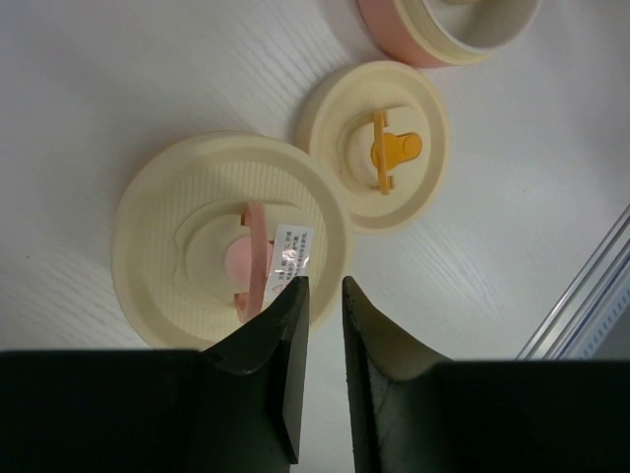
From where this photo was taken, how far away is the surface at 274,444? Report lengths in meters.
0.068 meters.

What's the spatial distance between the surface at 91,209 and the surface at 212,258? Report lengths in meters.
0.085 meters.

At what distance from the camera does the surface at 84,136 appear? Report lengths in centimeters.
19.5 centimeters.

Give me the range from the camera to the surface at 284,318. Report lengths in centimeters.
10.0 centimeters.

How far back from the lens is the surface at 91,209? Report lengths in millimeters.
204 millimeters.

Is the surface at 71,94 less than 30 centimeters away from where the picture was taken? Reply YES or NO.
YES.

